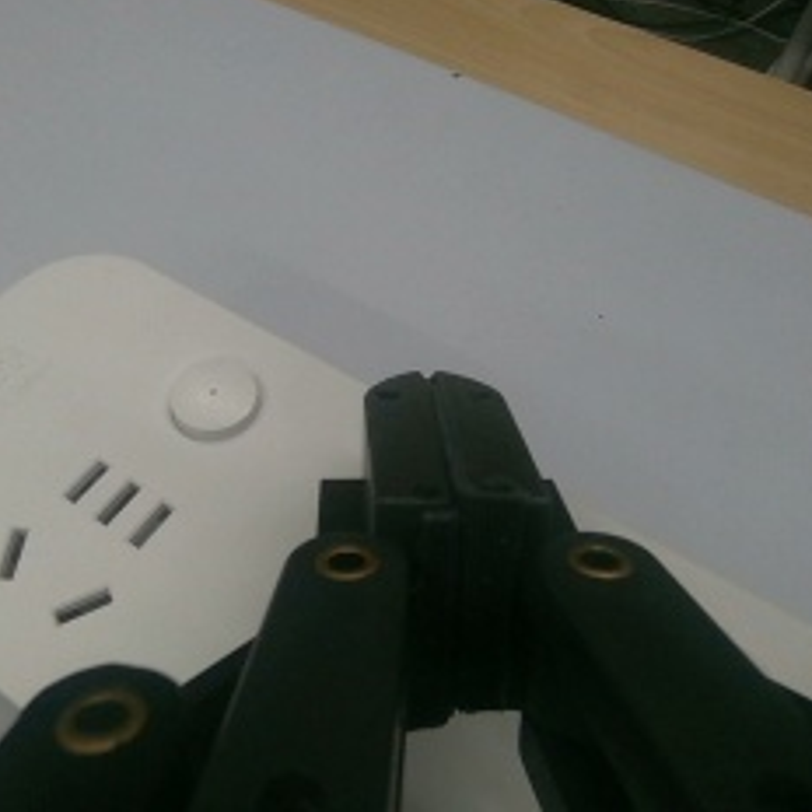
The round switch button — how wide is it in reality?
Approx. 1.4 cm
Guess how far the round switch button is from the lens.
Approx. 12.0 cm
